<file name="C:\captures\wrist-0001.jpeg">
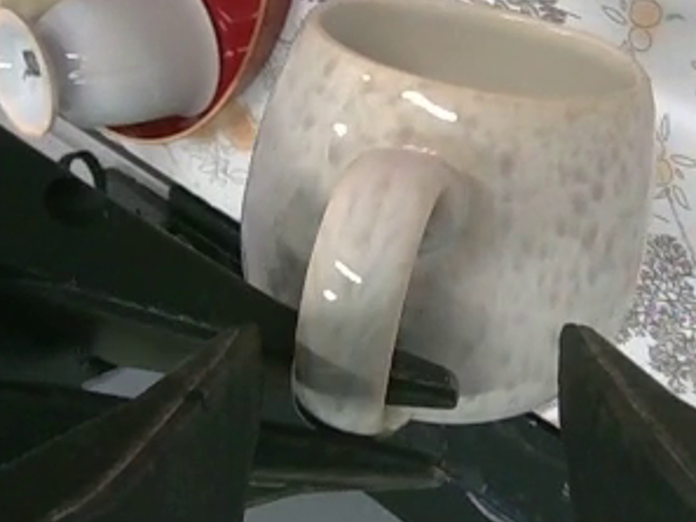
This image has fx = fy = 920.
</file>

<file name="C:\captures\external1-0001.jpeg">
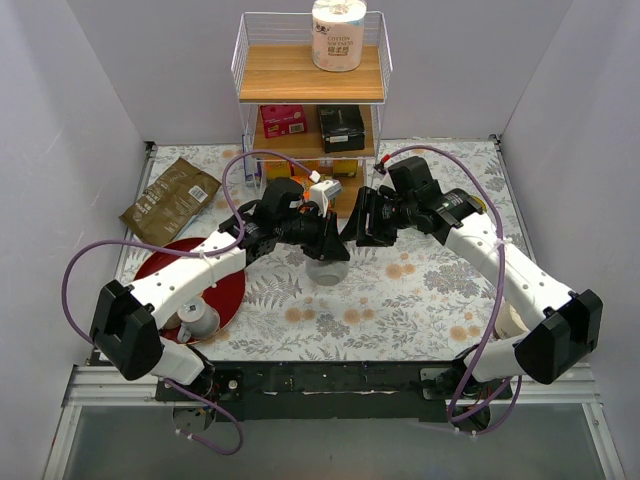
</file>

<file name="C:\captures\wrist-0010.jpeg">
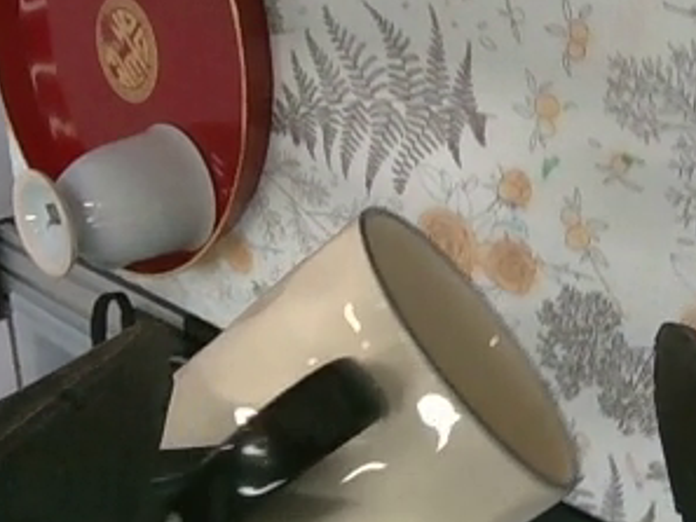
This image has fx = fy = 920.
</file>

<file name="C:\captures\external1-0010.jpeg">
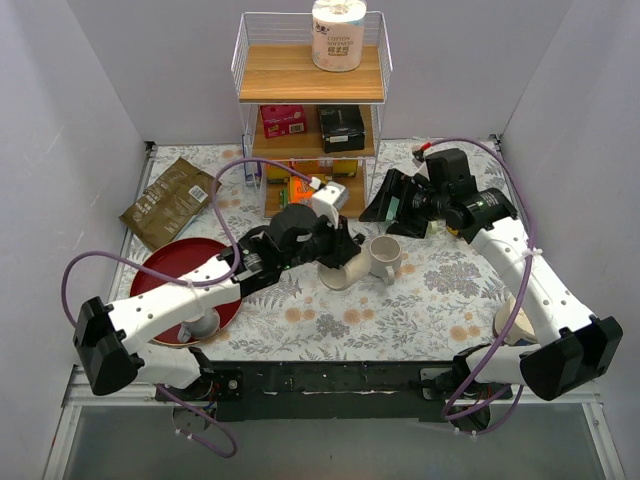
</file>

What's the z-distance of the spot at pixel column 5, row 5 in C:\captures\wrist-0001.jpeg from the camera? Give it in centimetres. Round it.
The scene depth at the spot at pixel column 5, row 5 in C:\captures\wrist-0001.jpeg is 50 cm.
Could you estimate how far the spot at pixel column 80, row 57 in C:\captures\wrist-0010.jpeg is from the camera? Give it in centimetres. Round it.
Measured from the camera, the spot at pixel column 80, row 57 in C:\captures\wrist-0010.jpeg is 66 cm away.
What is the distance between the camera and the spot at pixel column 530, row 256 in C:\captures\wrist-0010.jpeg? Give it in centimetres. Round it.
By my estimate, the spot at pixel column 530, row 256 in C:\captures\wrist-0010.jpeg is 43 cm from the camera.
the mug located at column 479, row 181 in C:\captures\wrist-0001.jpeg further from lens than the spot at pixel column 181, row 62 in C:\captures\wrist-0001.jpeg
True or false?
false
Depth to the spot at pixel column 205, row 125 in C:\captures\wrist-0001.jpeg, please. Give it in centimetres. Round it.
The spot at pixel column 205, row 125 in C:\captures\wrist-0001.jpeg appears at a camera distance of 50 cm.
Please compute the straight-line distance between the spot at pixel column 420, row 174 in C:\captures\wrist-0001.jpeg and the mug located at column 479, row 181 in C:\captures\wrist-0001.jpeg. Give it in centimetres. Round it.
The direct distance between the spot at pixel column 420, row 174 in C:\captures\wrist-0001.jpeg and the mug located at column 479, row 181 in C:\captures\wrist-0001.jpeg works out to 2 cm.
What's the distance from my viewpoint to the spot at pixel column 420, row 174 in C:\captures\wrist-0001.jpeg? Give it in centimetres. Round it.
The estimated depth of the spot at pixel column 420, row 174 in C:\captures\wrist-0001.jpeg from the camera is 15 cm.
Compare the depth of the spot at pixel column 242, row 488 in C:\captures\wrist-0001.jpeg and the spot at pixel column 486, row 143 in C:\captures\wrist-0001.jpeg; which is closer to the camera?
Of the spot at pixel column 242, row 488 in C:\captures\wrist-0001.jpeg and the spot at pixel column 486, row 143 in C:\captures\wrist-0001.jpeg, the lower depth value goes to the spot at pixel column 242, row 488 in C:\captures\wrist-0001.jpeg.
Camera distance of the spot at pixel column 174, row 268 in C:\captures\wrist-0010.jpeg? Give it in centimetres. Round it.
The depth of the spot at pixel column 174, row 268 in C:\captures\wrist-0010.jpeg is 60 cm.
